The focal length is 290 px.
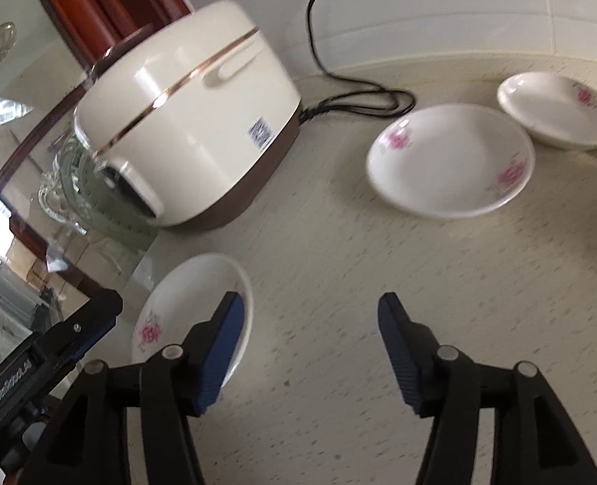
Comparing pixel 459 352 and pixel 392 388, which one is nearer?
pixel 459 352

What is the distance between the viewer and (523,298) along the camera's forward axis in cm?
13.7

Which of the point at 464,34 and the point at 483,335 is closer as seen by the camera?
the point at 483,335

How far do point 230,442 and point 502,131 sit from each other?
33.7 cm

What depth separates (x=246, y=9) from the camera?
1.116 ft

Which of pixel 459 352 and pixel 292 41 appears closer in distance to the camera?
pixel 459 352

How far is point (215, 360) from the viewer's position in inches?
3.26

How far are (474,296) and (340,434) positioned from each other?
11.9 centimetres

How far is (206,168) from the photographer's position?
255mm

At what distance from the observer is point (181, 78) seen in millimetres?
206

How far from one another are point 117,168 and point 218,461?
0.259 metres

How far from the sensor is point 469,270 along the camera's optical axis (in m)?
0.168

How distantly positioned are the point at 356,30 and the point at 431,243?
1.047 ft

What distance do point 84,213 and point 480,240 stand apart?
83.7 cm

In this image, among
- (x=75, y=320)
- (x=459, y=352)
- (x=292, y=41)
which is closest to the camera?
(x=459, y=352)

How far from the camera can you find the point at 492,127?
0.204 meters

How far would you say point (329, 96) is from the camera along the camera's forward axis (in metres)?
0.414

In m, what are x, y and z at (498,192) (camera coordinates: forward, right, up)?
(0.177, 0.152, 0.036)

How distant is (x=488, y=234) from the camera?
17.4 cm

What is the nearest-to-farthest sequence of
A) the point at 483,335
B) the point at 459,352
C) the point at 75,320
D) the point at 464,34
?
the point at 459,352
the point at 75,320
the point at 483,335
the point at 464,34

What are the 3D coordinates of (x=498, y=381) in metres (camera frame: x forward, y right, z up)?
(0.061, 0.057, -0.042)

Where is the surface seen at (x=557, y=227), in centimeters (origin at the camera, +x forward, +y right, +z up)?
(14.5, 18.7, 0.7)

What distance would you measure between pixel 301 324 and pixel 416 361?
0.448ft
